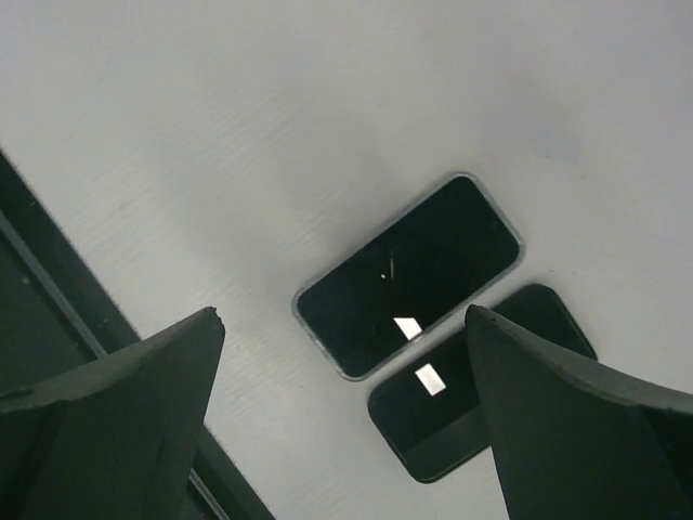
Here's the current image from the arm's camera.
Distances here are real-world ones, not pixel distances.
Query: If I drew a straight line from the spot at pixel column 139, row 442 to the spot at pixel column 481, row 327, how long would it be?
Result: 10 centimetres
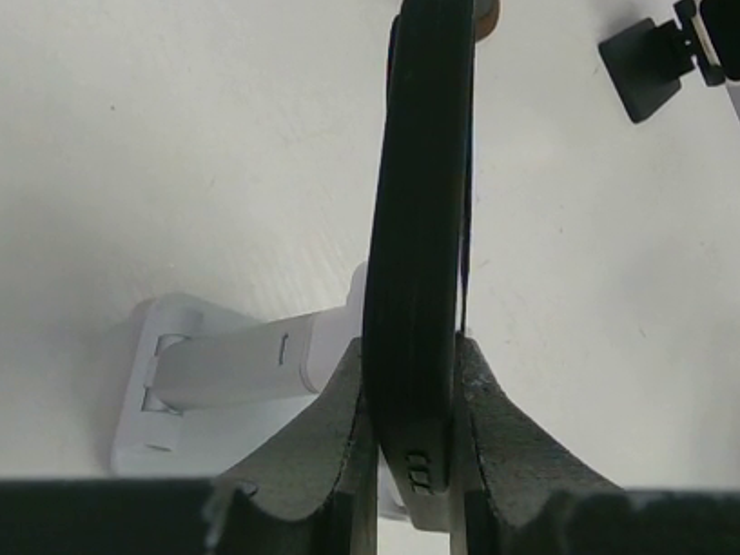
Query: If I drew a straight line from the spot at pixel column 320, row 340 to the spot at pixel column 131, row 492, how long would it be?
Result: 14 centimetres
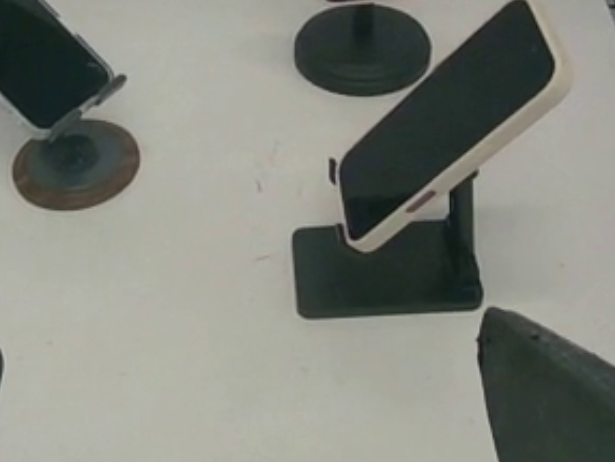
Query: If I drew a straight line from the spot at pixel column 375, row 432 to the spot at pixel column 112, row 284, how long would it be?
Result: 19 centimetres
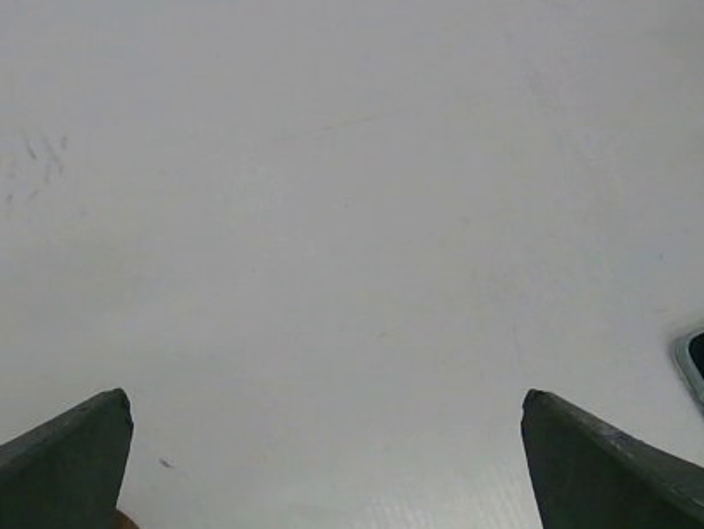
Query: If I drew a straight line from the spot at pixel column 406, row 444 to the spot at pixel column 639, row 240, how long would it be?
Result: 20 centimetres
